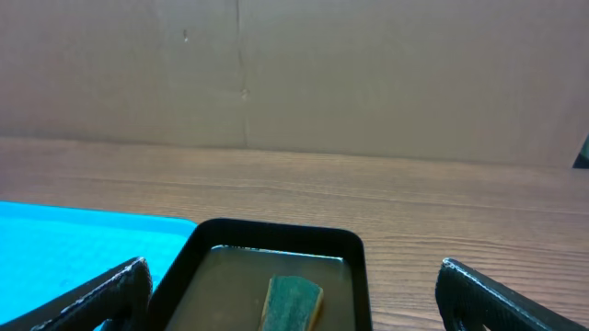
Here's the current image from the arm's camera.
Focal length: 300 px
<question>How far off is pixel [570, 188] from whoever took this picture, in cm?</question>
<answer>Maybe 51.8 cm.</answer>
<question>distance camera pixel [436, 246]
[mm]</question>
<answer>About 378 mm.</answer>
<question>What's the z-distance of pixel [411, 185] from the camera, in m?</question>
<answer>0.520 m.</answer>
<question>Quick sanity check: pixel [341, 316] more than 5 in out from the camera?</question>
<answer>yep</answer>
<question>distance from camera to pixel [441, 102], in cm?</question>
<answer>It's about 56.0 cm away.</answer>
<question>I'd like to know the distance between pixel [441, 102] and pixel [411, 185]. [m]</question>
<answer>0.174 m</answer>
